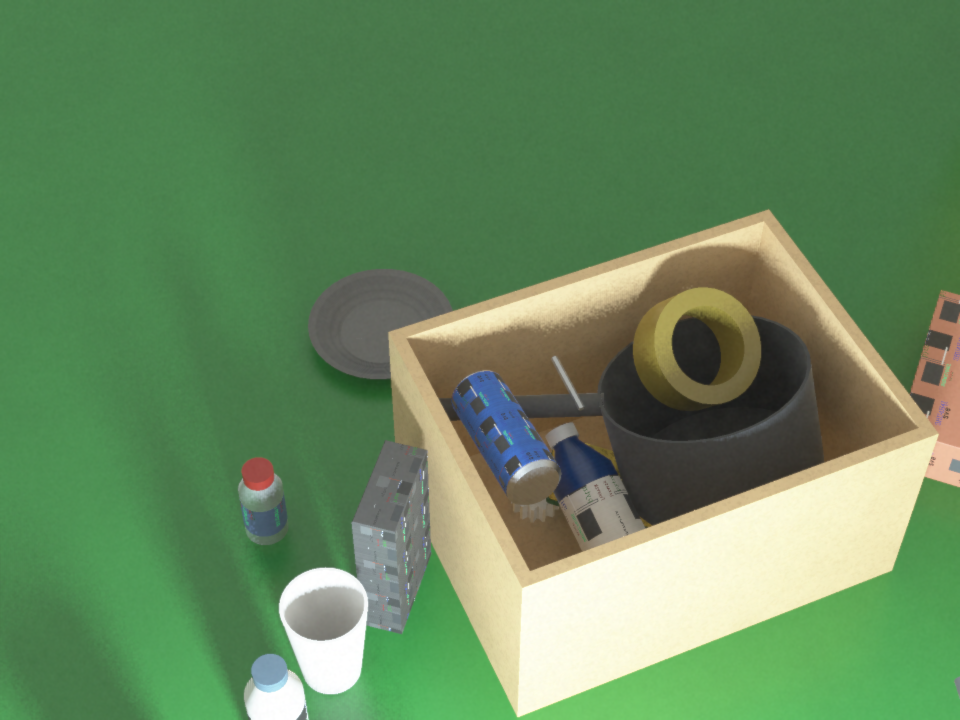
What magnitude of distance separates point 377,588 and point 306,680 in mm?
110

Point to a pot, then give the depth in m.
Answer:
[703, 464], 1.521 m

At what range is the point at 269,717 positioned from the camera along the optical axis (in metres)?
1.451

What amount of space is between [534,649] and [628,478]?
0.677 ft

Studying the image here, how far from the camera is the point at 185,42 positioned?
7.105 feet

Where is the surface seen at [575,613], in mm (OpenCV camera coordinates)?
(82, 217, 1459)

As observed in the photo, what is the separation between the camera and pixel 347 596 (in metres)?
1.546

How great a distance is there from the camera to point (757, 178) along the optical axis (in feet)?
6.590

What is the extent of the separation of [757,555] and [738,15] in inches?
36.42

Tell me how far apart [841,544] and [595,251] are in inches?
19.96

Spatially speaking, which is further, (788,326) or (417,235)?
(417,235)

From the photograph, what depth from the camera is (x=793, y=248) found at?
1.634 metres

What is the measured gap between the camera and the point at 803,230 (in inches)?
76.94

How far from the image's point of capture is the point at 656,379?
159.2 centimetres

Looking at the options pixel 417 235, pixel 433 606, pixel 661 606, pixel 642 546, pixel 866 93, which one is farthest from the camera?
pixel 866 93

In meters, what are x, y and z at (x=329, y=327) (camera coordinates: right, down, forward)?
(-0.163, -0.035, 1.846)

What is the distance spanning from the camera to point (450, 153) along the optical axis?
6.678ft

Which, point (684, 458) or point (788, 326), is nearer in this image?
point (684, 458)
